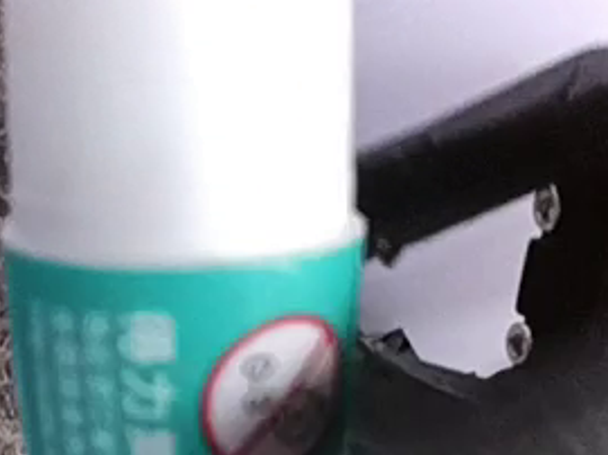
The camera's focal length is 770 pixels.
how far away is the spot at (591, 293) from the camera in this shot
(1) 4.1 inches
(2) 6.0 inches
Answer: 1
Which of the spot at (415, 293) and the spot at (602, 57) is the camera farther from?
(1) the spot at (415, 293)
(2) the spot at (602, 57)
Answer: 1
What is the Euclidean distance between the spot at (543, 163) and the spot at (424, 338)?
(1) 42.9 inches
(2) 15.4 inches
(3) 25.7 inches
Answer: 3
